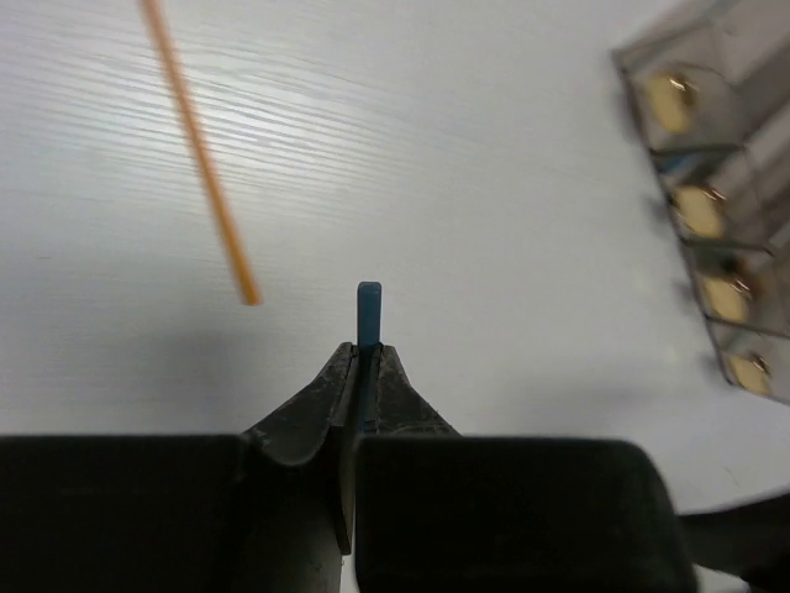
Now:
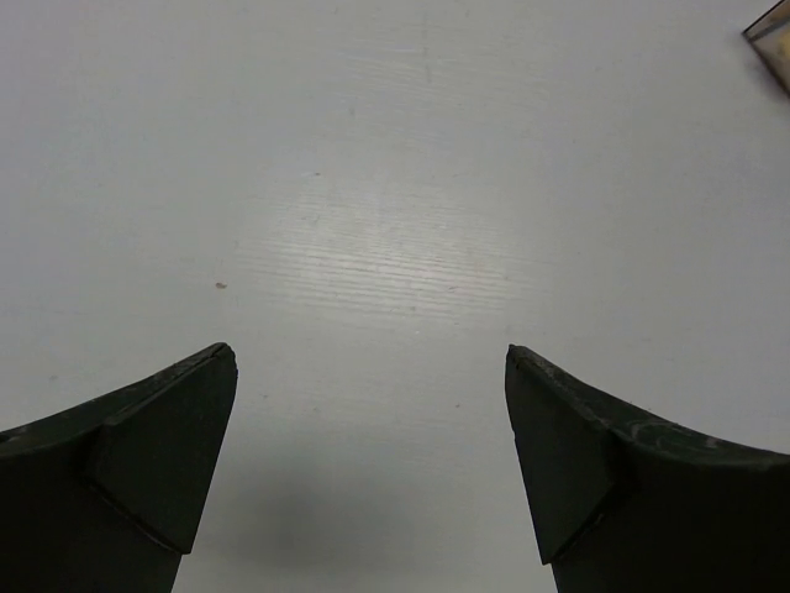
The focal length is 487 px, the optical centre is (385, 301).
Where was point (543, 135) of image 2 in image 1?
[379, 188]
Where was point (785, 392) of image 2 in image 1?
hidden
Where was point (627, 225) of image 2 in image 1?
[466, 297]
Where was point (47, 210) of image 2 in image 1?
out of view
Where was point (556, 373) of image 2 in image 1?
on the gripper
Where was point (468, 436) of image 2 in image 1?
hidden
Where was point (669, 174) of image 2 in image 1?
[516, 234]
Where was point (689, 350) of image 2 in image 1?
[510, 419]
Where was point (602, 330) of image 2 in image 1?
hidden
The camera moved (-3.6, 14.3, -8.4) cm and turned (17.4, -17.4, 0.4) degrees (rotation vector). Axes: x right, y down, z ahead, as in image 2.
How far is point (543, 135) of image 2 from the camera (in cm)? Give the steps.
In image 1: (379, 188)
Lens distortion: small
With the camera's turn undone = (379, 188) rotated by (-17.4, 17.4, -0.4) degrees = (530, 337)
Disparity in y = 337 − 135 = 202 px
Pixels from centre = 337 − 301 = 36 px
Depth = (focal length × move down − pixels from centre × move ahead) ÷ disparity = (487 × 14.3 − 36 × (-8.4)) ÷ 202 = (6964.1 − (-302.4)) ÷ 202 = 7266.5 ÷ 202 = 36.0 cm
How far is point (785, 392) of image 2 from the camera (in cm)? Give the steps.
In image 1: hidden, so can't triangulate
Depth by eye ≈ 35.2 cm
